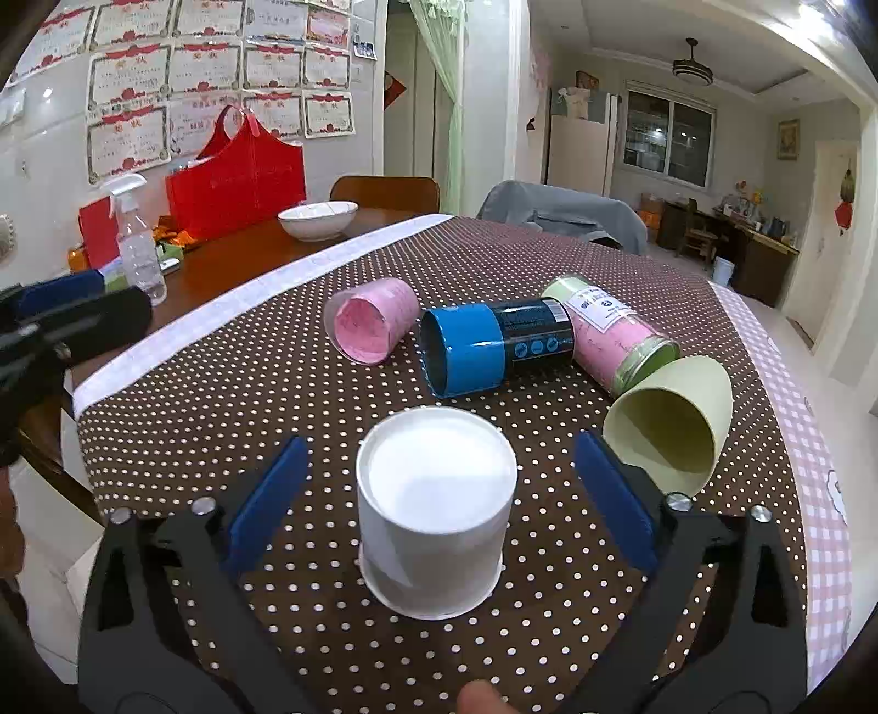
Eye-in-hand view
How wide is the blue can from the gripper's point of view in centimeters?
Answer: 5.7 cm
